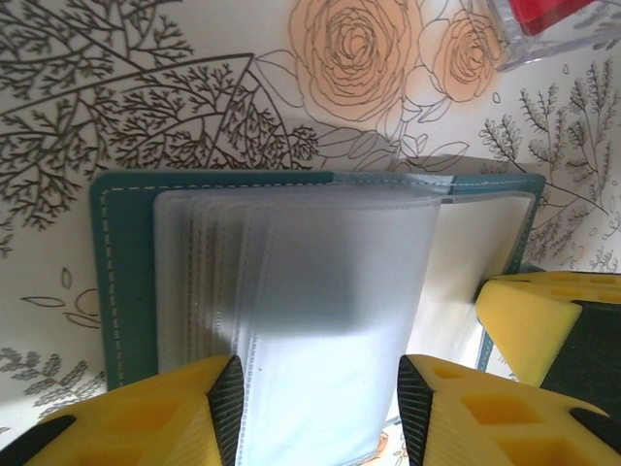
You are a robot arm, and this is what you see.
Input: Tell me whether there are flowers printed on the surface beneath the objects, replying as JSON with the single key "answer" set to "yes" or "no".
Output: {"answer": "yes"}
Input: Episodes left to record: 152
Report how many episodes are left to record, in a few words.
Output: 152 episodes left
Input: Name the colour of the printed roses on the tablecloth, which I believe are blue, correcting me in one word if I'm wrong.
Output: Orange
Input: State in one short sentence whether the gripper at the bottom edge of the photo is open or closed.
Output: The gripper is open.
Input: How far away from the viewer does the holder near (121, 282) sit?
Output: 8.7 centimeters
